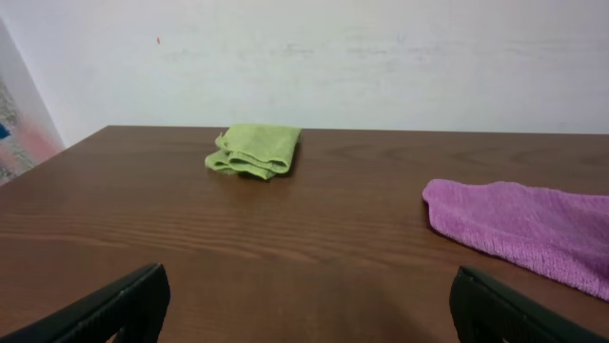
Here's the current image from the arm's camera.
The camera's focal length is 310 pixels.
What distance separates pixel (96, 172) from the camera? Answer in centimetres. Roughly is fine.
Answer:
52
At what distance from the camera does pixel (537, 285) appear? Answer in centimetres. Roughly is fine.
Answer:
29
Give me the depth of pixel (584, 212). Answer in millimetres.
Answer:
369
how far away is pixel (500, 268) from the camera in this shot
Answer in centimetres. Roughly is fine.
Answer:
31
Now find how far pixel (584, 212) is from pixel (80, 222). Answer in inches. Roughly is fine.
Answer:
25
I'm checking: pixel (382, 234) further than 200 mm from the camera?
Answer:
yes
